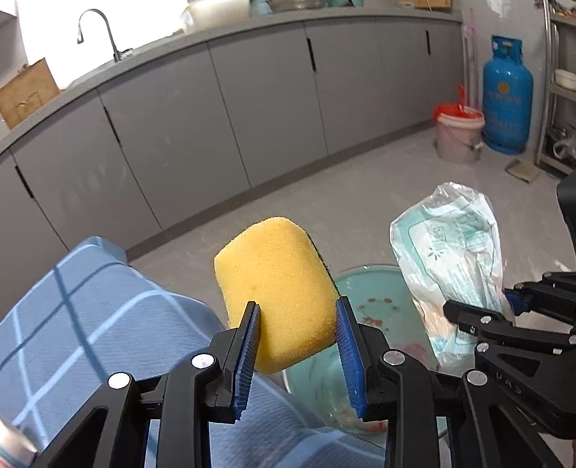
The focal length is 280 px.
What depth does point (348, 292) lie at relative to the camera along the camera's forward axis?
0.351 meters

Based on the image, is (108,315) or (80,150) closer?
(108,315)

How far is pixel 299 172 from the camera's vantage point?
1298mm

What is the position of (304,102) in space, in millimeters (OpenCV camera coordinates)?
(69, -562, 1117)

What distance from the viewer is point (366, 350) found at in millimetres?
80

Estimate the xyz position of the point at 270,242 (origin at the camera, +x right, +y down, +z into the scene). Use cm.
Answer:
(-0.8, 0.4, 13.5)

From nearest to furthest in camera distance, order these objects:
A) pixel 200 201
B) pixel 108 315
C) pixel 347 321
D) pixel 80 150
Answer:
pixel 347 321, pixel 108 315, pixel 80 150, pixel 200 201

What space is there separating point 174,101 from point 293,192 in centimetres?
64.4

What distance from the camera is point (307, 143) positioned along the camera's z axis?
48.54 inches

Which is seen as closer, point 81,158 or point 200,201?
point 81,158

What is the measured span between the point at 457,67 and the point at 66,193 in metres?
2.240

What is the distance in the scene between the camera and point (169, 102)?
2.871 feet

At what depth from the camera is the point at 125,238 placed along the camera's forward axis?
1.050m

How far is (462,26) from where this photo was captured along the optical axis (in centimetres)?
121.9

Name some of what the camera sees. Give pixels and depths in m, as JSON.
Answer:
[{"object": "yellow sponge", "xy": [277, 285], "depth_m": 0.123}, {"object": "blue checked tablecloth", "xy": [83, 325], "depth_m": 0.231}, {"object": "basin", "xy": [371, 297], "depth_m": 0.369}]

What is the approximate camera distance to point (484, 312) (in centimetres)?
13.9

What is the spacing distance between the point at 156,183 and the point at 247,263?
1.025 meters

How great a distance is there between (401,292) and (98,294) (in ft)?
1.218
